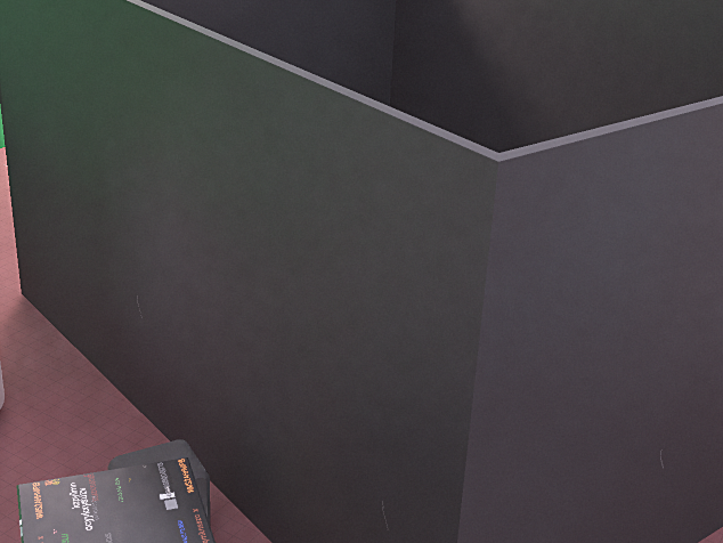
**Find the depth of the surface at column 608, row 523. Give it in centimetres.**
43.2 cm

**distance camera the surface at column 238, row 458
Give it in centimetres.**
48.7 cm

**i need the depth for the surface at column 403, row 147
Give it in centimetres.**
33.8 cm

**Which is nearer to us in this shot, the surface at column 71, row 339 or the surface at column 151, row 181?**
The surface at column 151, row 181

